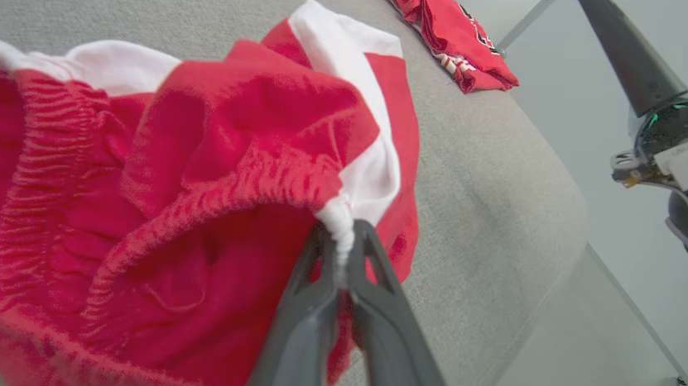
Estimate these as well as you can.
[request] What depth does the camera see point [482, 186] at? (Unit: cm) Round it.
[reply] 36 centimetres.
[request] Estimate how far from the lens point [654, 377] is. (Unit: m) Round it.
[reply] 1.18 metres.
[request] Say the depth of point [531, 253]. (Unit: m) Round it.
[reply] 0.35 metres.
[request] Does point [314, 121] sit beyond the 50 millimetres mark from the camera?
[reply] Yes.
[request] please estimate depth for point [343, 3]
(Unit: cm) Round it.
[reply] 41 centimetres.
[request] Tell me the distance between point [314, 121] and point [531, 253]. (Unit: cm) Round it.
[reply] 31 centimetres.
